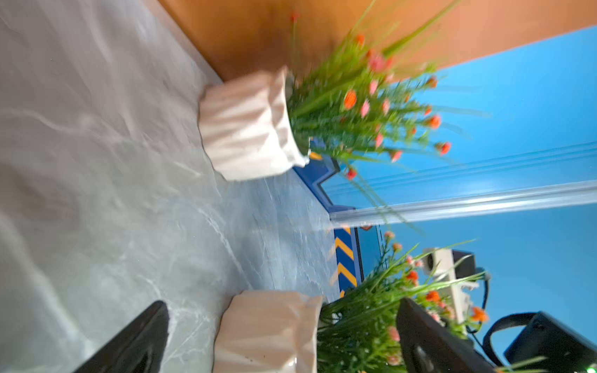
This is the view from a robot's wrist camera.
Query: How far away from the viewer does pixel x=22, y=48 sit? [centimeters]
Result: It's roughly 9.4cm from the lens.
Query: At what distance from the camera does pixel x=134, y=335 appear? [centimeters]
Result: 7.2cm or so.
Query: hey which is further back, pixel x=257, y=144 or pixel x=38, y=253
Result: That would be pixel x=257, y=144.
Query: What is the true 3D distance from pixel x=212, y=237 to pixel x=22, y=48? [centimeters]
Result: Around 15.4cm, point to point.
Query: What depth would a depth sensor at the camera report for pixel x=212, y=237? [centimeters]
Result: It's 20.3cm away.
